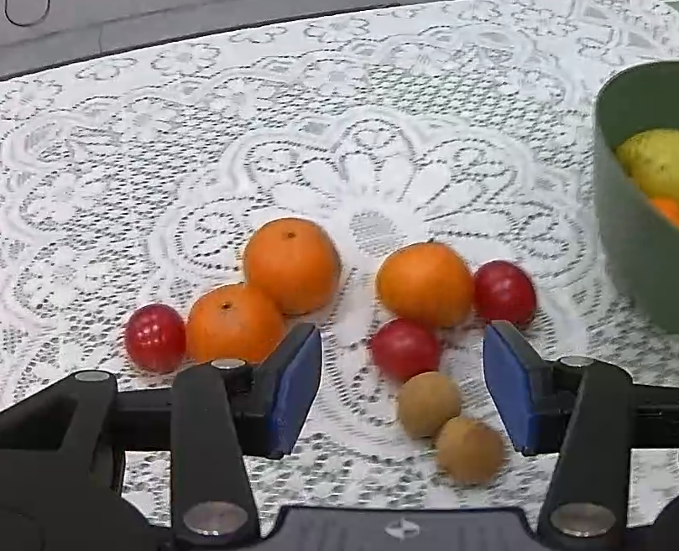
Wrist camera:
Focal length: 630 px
The surface at 179,1 or the surface at 196,430: which one is nearer the camera?

The surface at 196,430 is closer.

Say how far the surface at 357,46 is from the surface at 637,325.

I get 0.339 m.

How far into the scene is the surface at 263,231, counting from the camera?

Approximately 0.300 m.

